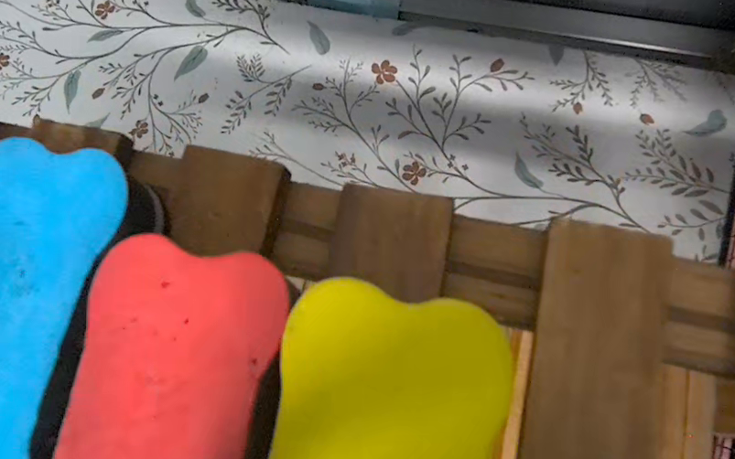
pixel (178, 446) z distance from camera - 10.4 cm
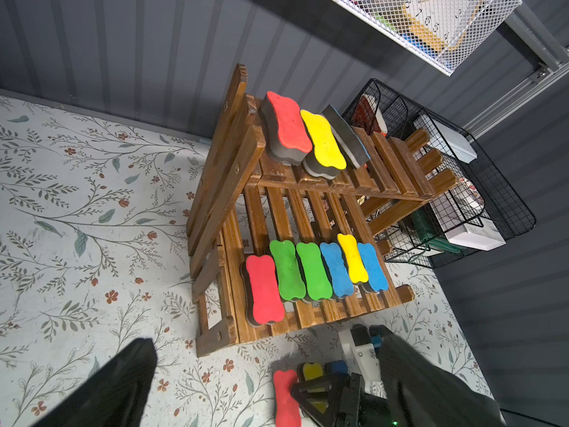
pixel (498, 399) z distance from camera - 65.3 cm
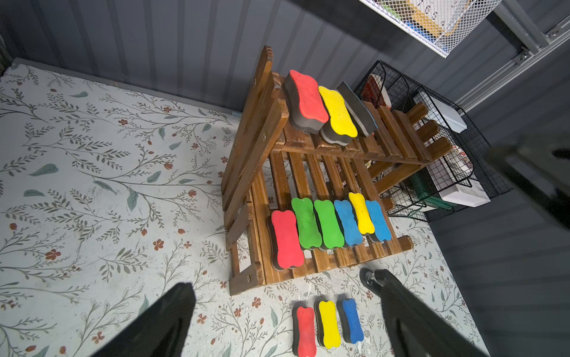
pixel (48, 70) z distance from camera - 39.8 cm
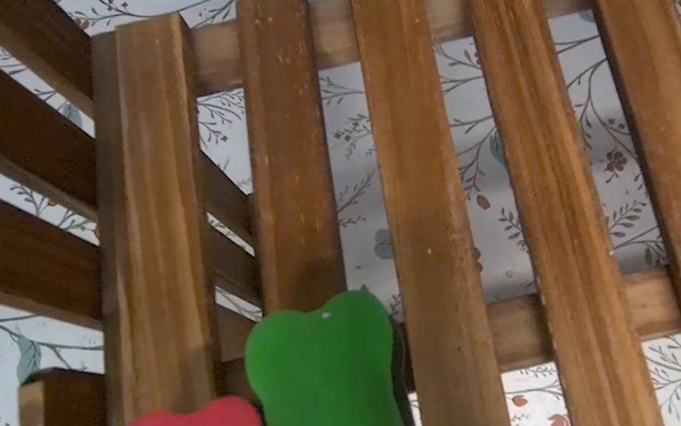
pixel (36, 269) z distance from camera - 15.2 cm
